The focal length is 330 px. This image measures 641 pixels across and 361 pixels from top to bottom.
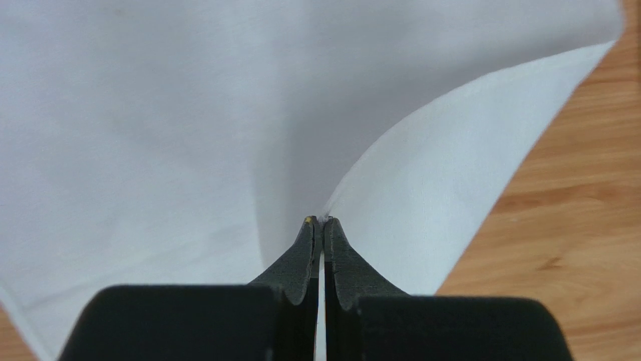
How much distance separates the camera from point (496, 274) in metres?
0.28

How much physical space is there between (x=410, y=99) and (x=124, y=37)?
7.72 inches

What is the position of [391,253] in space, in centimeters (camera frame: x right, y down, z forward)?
(5.2, 5.5, 25.6)

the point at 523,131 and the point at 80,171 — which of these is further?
the point at 523,131

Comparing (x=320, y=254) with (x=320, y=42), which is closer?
(x=320, y=254)

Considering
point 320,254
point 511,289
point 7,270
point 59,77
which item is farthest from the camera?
point 511,289

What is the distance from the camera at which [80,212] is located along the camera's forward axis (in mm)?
233

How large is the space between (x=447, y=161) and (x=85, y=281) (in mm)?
291

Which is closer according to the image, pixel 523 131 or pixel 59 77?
pixel 59 77

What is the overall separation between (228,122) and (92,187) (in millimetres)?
108

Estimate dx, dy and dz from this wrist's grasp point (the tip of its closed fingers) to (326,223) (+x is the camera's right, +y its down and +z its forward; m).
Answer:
(0.001, -0.003, -0.018)

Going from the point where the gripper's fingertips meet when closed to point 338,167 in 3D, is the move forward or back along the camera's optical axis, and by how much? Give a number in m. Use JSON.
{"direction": "forward", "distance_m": 0.095}

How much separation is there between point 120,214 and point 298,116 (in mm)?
149

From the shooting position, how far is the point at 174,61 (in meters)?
0.21

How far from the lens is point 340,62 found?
223 millimetres

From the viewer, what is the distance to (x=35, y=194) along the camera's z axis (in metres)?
0.23

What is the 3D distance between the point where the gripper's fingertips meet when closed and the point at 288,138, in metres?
0.10

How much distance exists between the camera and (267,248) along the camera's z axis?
0.26 metres

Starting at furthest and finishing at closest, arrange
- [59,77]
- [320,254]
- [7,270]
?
[7,270] > [59,77] > [320,254]

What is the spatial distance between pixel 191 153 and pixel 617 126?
12.98 inches

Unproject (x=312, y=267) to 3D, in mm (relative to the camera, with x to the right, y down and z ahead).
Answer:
(-4, 23, 89)

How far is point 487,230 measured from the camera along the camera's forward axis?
269mm

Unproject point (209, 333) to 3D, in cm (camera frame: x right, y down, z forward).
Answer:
(-1.1, 1.4, 3.0)

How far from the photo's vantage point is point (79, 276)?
0.25 meters

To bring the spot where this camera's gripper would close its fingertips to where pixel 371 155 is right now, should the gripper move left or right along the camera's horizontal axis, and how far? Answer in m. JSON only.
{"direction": "right", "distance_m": 0.036}

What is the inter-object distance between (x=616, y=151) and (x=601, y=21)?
10.2 cm

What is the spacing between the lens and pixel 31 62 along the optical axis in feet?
0.68
